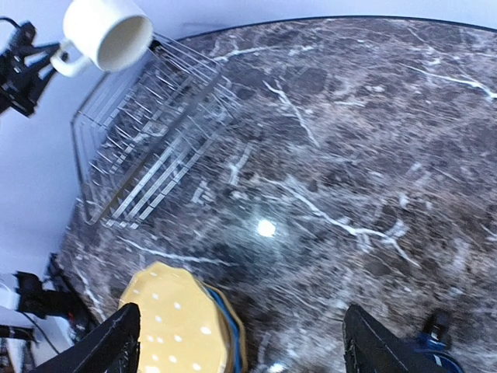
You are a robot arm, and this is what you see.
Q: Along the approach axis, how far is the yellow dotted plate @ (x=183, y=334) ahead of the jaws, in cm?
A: 10.9
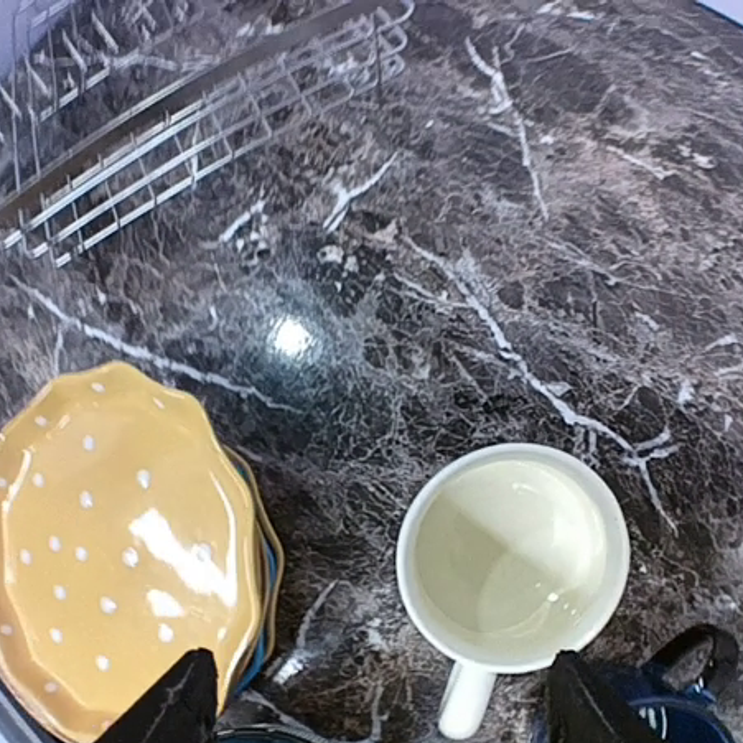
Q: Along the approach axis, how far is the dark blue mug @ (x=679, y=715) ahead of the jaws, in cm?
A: 4.8
